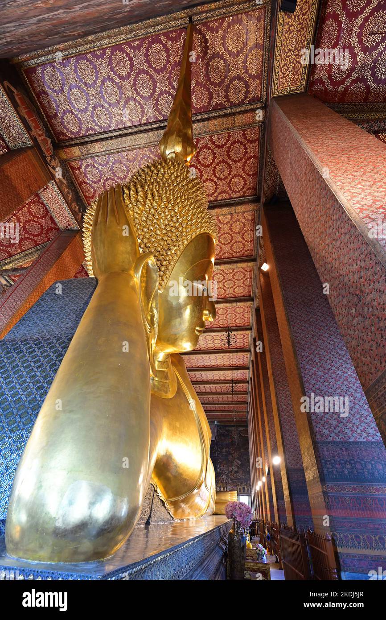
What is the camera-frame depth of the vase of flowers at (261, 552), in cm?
414.5
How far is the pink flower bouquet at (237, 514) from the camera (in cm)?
281.4
